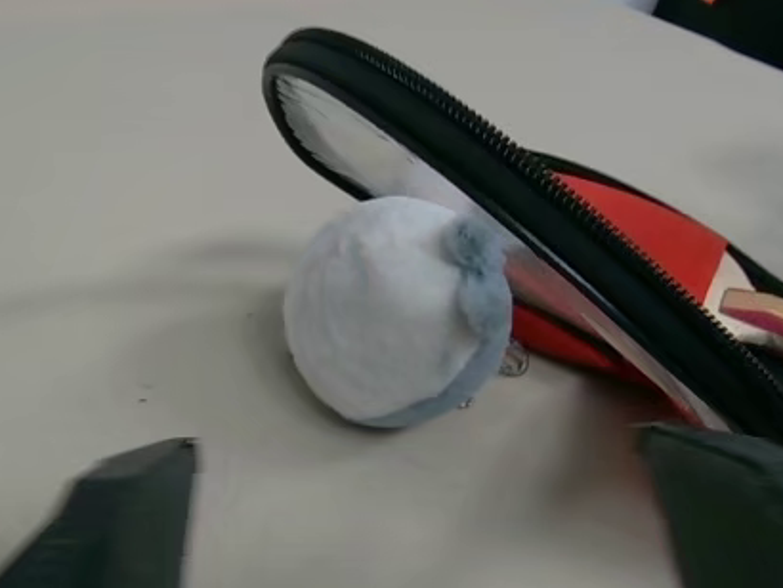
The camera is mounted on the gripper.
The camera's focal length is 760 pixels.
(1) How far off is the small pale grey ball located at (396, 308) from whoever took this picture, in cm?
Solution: Roughly 19.3 centimetres.
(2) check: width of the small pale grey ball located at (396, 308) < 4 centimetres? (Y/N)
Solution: N.
